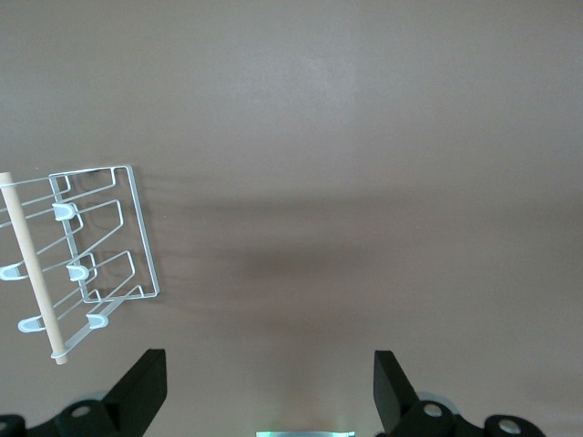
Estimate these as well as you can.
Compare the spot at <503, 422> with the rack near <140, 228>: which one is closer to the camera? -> spot at <503, 422>
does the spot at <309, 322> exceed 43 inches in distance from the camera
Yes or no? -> no
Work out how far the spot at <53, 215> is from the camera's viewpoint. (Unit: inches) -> 23.5
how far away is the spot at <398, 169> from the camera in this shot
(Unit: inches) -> 22.0
